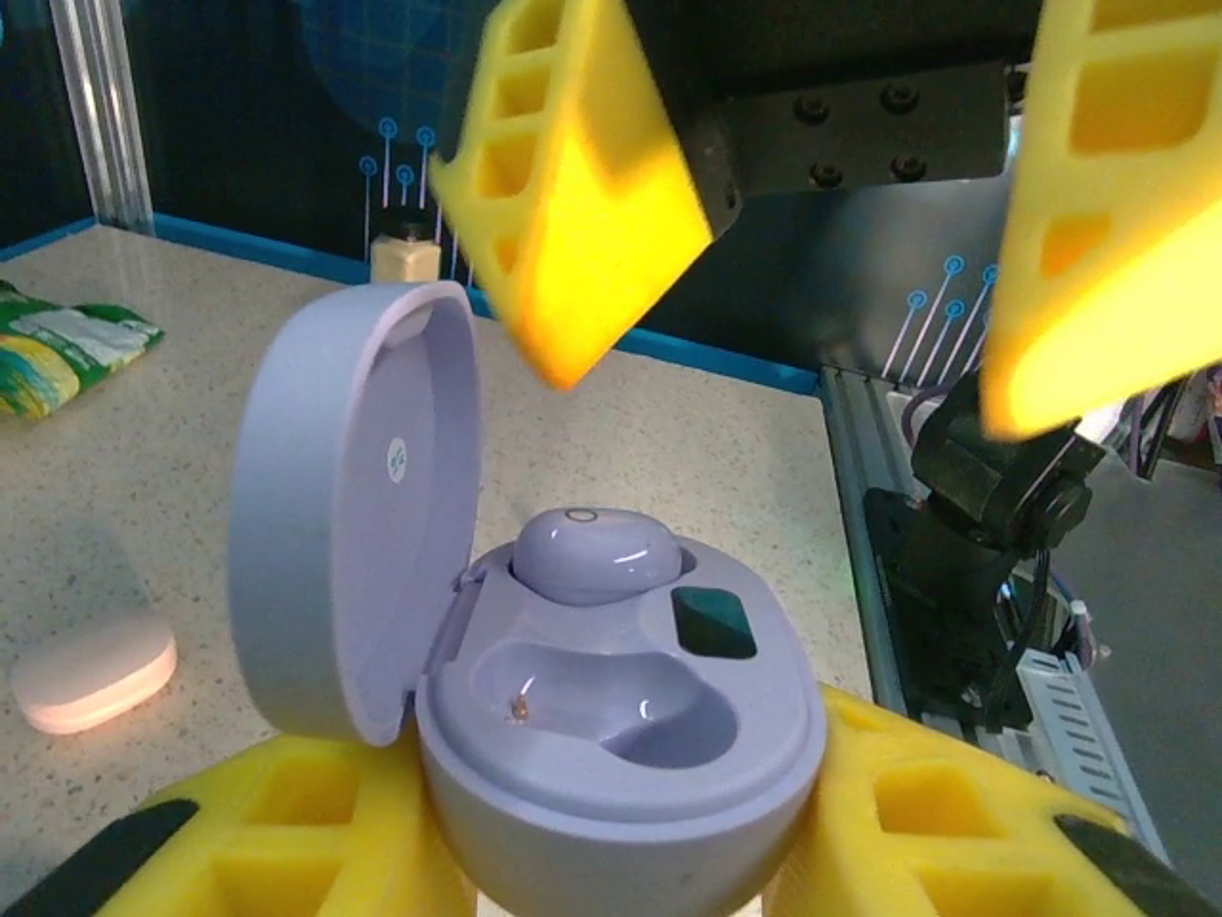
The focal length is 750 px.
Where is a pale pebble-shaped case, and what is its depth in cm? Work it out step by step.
Pixel: (96, 669)
Endpoints: (74, 626), (119, 715)
Size in pixels = √((119 - 74)² + (715 - 626)²) = 100 px
True size ≈ 4.4 cm
Depth = focal length · true size / size in pixels = 750 · 4.4 / 100 = 33.0 cm
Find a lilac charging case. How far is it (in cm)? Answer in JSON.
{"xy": [631, 774], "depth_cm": 6.5}
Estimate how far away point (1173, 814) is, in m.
0.380
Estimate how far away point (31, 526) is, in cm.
39.1
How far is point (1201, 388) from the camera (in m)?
0.674
